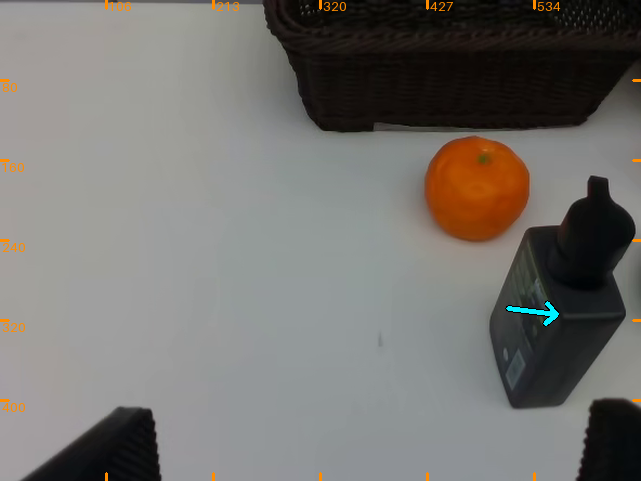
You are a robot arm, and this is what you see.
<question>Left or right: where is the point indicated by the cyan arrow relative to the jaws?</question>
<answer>right</answer>
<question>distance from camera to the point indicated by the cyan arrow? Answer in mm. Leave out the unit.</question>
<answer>268</answer>
